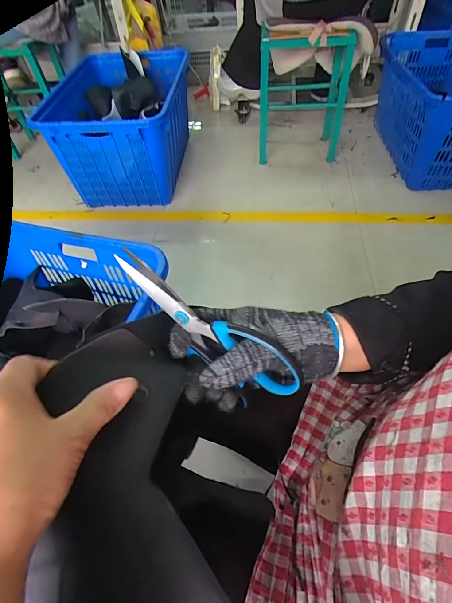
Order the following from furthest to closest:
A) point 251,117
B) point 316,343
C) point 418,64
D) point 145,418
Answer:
point 251,117
point 418,64
point 316,343
point 145,418

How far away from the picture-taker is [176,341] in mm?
293

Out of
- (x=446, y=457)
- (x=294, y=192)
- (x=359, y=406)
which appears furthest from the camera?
(x=294, y=192)

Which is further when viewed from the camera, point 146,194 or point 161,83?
point 161,83

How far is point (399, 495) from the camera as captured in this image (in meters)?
0.187

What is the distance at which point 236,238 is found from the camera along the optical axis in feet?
4.255

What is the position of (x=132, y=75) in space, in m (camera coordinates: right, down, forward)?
(-0.445, -1.072, 1.575)

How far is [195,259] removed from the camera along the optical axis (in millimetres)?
1273

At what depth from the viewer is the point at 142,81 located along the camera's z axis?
61.89 inches

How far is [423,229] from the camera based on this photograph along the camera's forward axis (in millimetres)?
1245

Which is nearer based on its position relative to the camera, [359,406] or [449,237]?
[359,406]

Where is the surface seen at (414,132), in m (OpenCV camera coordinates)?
(0.751, -0.675, 1.324)

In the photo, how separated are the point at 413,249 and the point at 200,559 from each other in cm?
125.4

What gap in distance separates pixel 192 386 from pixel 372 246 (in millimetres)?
1128

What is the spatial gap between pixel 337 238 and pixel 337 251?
0.190ft

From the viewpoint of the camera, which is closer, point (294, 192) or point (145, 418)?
point (145, 418)

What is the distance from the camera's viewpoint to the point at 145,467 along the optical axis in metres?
0.219

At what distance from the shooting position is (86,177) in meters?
1.350

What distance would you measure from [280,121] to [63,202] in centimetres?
124.3

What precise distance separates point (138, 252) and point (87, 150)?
0.758 metres

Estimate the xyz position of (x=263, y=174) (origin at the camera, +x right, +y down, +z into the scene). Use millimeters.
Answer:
(177, -600, 1567)

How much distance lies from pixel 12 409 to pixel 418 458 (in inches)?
9.10

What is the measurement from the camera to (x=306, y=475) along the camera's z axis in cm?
36.9
